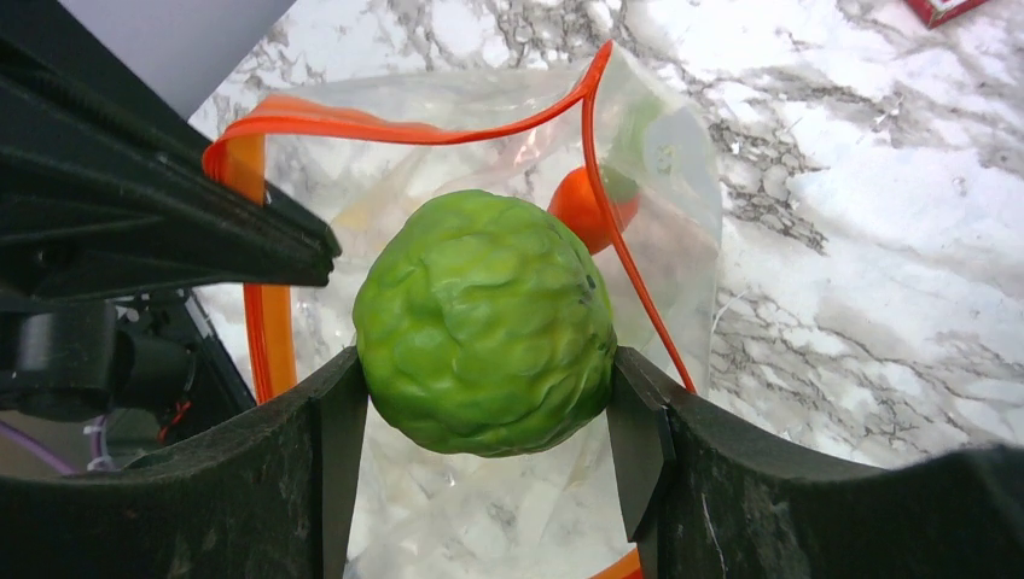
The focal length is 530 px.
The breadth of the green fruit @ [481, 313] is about 63 millimetres.
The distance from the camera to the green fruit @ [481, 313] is 113 millimetres.
